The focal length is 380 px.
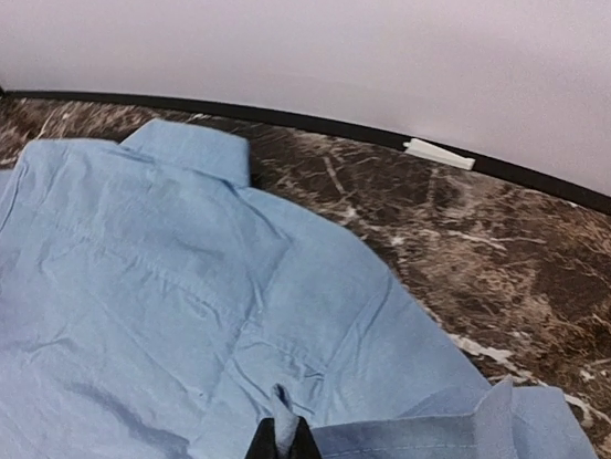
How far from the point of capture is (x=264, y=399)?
0.746 feet

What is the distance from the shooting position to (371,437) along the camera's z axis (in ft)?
0.39

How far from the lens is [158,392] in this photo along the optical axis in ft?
0.79

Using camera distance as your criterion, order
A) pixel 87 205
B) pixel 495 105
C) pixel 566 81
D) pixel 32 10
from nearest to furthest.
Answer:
pixel 566 81, pixel 495 105, pixel 87 205, pixel 32 10

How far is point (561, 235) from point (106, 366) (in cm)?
37.9

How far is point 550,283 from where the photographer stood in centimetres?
24.4

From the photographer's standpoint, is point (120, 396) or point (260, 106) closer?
point (120, 396)

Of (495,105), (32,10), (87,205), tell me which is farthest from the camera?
(32,10)

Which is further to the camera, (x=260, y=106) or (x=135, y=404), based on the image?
(x=260, y=106)

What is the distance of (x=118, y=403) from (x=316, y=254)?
18.7 cm

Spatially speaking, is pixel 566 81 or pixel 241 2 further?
pixel 241 2

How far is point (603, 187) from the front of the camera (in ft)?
0.94

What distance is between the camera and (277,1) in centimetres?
26.9

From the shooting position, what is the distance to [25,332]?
0.911 feet

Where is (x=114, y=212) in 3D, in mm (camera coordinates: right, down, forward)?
(-171, -16, 310)

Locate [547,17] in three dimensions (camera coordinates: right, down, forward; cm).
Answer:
(16.5, -14.3, 19.3)

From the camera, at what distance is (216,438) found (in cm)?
22.1

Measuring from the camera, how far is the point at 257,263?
273 mm

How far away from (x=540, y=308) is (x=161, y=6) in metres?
0.42

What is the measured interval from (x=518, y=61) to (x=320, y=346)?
0.823ft

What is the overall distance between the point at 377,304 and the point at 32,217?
35.7 centimetres

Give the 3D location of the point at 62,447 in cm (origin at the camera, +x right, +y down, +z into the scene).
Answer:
(-19.3, 17.5, 22.5)

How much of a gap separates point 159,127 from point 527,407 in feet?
1.26
